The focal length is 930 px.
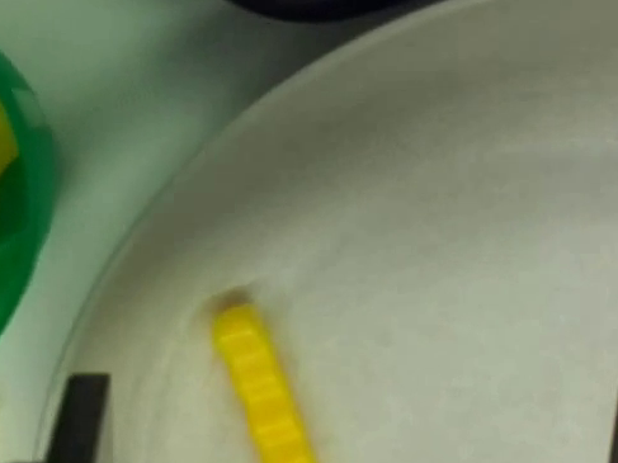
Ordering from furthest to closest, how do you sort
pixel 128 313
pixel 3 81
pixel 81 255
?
1. pixel 81 255
2. pixel 128 313
3. pixel 3 81

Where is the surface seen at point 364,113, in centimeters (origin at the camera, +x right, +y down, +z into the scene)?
(1.1, -2.5, 20.6)

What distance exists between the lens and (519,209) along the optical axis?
22.8 centimetres

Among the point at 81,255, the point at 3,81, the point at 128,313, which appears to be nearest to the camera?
the point at 3,81

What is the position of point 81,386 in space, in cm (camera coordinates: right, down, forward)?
(-3.6, 2.4, 14.3)

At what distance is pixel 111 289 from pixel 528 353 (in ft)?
0.34

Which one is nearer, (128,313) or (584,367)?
(128,313)

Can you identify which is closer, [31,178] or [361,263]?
[31,178]

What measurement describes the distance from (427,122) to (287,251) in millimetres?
43

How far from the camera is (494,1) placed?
7.47 inches

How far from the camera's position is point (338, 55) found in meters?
0.19

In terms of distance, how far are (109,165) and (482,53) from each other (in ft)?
0.29

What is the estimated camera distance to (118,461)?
0.22 metres

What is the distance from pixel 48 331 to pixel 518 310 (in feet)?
0.38

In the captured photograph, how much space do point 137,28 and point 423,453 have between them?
126 mm

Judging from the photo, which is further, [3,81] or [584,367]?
[584,367]

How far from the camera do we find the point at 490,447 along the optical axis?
23.8 centimetres

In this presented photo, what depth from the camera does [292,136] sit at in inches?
7.87

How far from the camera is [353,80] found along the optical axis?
19.4 centimetres

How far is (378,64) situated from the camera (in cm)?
19.4

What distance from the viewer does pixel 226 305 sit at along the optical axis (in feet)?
0.73

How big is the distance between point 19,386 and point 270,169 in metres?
0.09

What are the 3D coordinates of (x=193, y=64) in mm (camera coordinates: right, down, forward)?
(-28, -40, 222)
